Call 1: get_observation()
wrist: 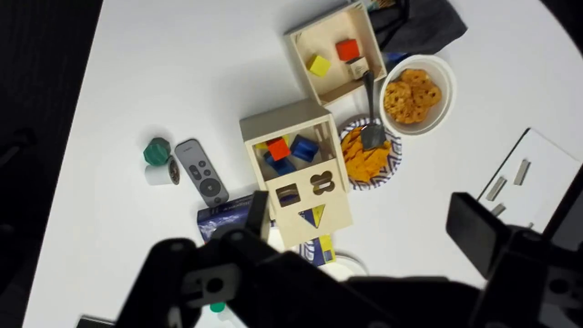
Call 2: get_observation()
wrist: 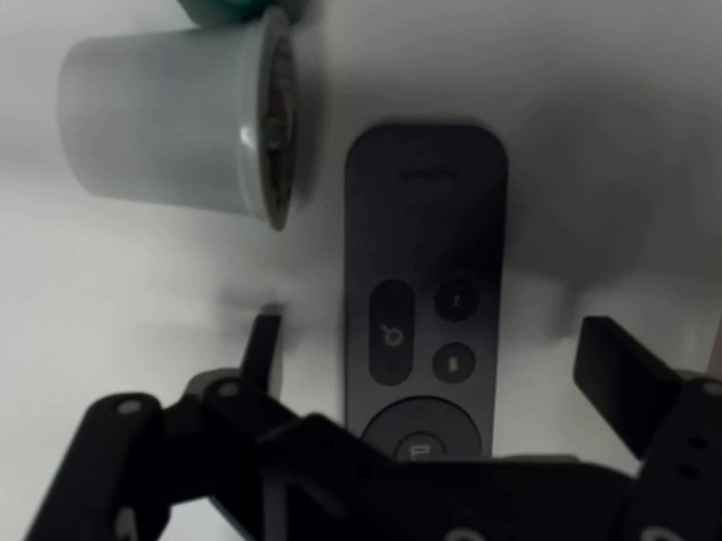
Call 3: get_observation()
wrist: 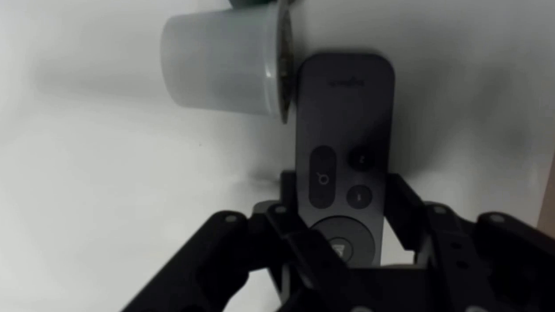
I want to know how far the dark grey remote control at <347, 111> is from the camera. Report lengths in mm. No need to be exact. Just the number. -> 152
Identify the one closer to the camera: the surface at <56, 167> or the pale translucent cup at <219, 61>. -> pale translucent cup at <219, 61>
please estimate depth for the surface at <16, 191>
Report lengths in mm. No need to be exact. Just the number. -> 172
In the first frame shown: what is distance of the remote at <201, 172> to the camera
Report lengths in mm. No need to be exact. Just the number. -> 629
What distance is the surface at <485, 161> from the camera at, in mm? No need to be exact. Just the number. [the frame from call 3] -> 173
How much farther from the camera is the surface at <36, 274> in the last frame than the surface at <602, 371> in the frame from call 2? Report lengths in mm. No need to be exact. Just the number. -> 34
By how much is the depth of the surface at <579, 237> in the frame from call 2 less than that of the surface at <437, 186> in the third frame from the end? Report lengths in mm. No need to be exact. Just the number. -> 580
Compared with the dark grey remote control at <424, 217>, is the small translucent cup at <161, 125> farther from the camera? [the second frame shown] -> No
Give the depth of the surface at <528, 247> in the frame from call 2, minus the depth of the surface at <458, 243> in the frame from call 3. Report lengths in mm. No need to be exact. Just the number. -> 77
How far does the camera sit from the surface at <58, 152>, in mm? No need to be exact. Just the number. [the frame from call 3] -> 168
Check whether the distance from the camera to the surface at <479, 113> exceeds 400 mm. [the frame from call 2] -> No
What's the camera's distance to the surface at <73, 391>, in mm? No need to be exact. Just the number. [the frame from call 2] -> 166
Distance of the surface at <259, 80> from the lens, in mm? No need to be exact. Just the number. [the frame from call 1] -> 599
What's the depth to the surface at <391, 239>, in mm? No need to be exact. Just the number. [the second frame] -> 162
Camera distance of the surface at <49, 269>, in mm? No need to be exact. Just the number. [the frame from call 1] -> 642
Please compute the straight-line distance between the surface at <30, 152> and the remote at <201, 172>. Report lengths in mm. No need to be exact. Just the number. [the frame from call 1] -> 1030
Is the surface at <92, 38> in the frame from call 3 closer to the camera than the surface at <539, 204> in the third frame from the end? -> Yes
